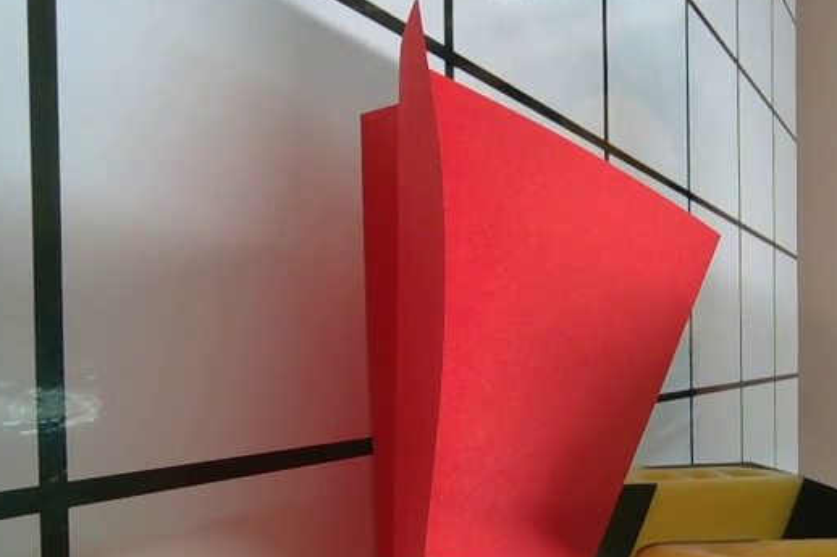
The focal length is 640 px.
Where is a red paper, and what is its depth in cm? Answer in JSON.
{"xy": [548, 273], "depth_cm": 12.5}
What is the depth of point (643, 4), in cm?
27.4
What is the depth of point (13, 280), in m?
0.091
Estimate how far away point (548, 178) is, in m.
0.121
